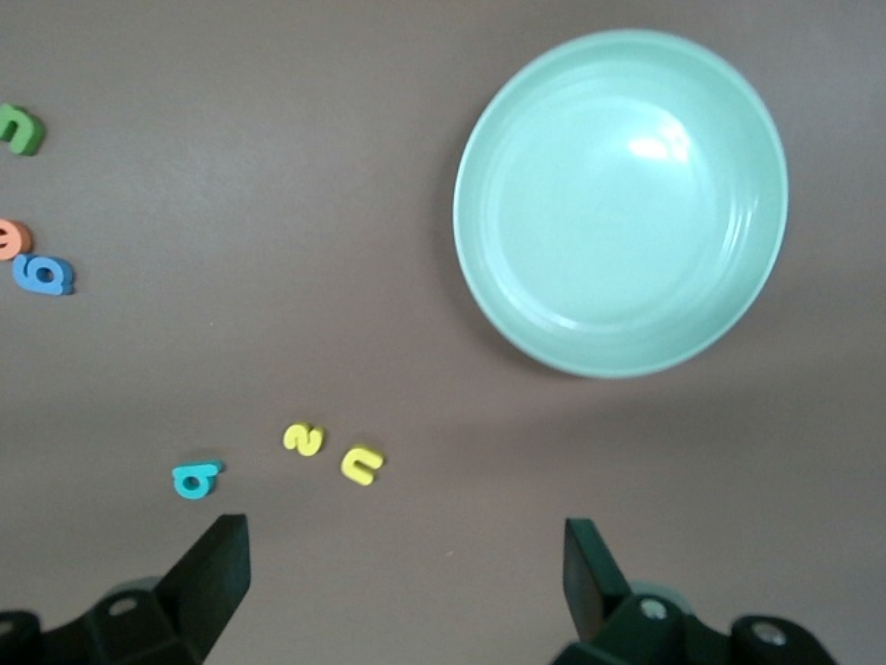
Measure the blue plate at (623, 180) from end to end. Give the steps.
Actual size ≈ 20.1 cm
Endpoints: (620, 31), (620, 376)
Size in pixels = 376 - 31 = 345 px
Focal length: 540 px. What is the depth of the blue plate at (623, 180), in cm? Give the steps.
Distance from the camera = focal length * actual size / size in pixels = 540 * 20.1 / 345 = 31.5 cm
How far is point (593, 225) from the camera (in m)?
0.34
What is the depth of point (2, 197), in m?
0.34
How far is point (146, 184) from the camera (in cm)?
34.3
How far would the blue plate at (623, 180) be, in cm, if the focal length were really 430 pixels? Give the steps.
Distance from the camera = focal length * actual size / size in pixels = 430 * 20.1 / 345 = 25.1 cm
